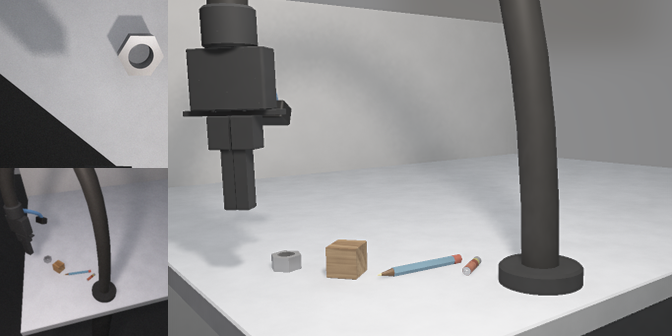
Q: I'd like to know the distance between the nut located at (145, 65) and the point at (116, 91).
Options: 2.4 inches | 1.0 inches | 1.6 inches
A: 1.6 inches
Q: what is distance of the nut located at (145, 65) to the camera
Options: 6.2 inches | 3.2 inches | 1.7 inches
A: 6.2 inches
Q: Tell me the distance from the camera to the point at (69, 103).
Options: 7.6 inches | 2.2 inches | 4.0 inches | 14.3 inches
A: 7.6 inches
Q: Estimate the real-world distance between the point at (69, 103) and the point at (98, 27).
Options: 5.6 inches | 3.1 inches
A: 3.1 inches
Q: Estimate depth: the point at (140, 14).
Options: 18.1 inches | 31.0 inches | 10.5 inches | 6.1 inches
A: 6.1 inches
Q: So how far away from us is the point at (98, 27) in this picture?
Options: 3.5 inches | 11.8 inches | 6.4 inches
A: 6.4 inches
